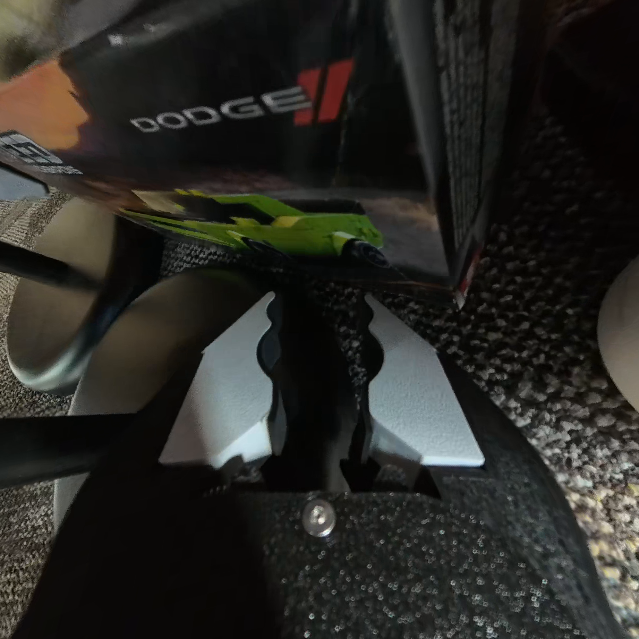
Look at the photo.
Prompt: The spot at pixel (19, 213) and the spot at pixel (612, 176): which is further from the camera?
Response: spot at pixel (19, 213)

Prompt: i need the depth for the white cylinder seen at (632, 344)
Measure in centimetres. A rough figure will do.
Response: 9

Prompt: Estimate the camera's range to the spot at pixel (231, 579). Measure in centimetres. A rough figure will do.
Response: 4

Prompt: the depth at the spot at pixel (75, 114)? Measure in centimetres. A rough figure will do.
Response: 7

